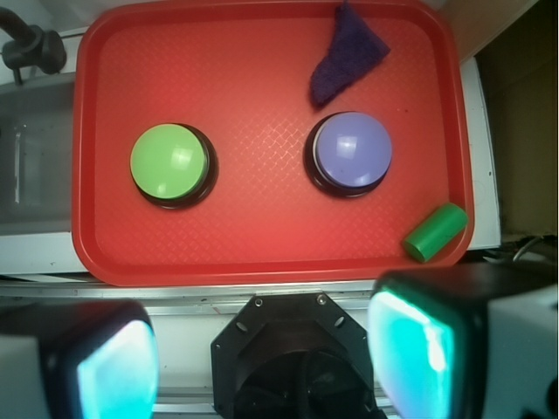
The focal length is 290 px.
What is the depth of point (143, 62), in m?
0.305
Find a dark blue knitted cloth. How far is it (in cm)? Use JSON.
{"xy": [345, 53], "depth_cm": 28.8}
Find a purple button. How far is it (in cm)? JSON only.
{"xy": [351, 148], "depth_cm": 26.4}
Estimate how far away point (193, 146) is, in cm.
26.0
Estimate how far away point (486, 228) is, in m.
0.295
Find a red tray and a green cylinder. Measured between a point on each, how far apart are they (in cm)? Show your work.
Red tray: at (253, 97), depth: about 30.2 cm
Green cylinder: at (435, 231), depth: about 26.9 cm
Difference in the image plane: about 22.4 cm
Depth difference = 30.2 - 26.9 = 3.3 cm
Straight-line distance = sqrt(difference in the image plane^2 + depth difference^2) = sqrt(22.4^2 + 3.3^2) = 22.6 cm
